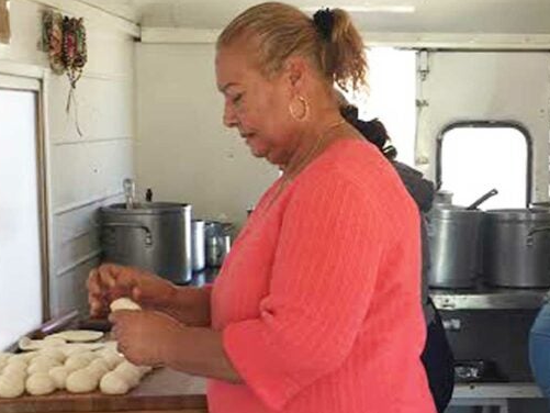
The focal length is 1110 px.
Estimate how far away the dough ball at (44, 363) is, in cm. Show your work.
Edge pixels: (28, 364), (64, 358)
Real span ≈ 7.7 cm
Span in pixels = √((64 - 28)² + (364 - 358)²) = 36 px
Distance = focal length · real span / span in pixels = 1110 · 7.7 / 36 = 237.4 cm
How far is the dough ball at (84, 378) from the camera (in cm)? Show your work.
Edge pixels: (65, 380), (99, 380)
Real span ≈ 7.1 cm
Span in pixels = 99 - 65 = 34 px
Distance = focal length · real span / span in pixels = 1110 · 7.1 / 34 = 231.8 cm
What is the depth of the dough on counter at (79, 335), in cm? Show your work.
Edge pixels: (47, 337), (104, 337)
Real span ≈ 13.8 cm
Span in pixels = 104 - 47 = 57 px
Distance = focal length · real span / span in pixels = 1110 · 13.8 / 57 = 268.7 cm
